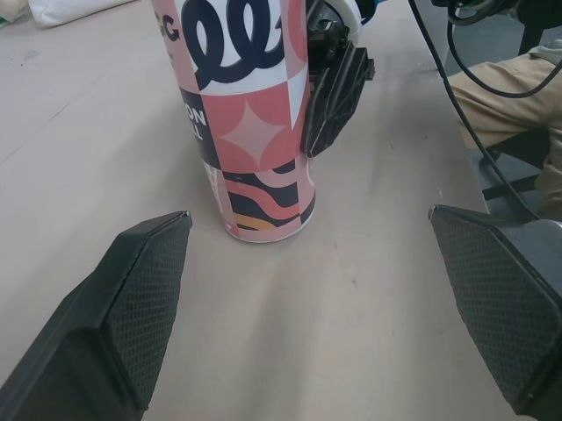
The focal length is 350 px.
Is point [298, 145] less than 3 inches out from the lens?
no
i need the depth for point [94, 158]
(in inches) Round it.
11 inches
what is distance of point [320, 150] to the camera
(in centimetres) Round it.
18 centimetres
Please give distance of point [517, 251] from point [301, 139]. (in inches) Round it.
5 inches
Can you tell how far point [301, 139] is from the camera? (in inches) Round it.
7 inches
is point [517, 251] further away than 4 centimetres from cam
yes
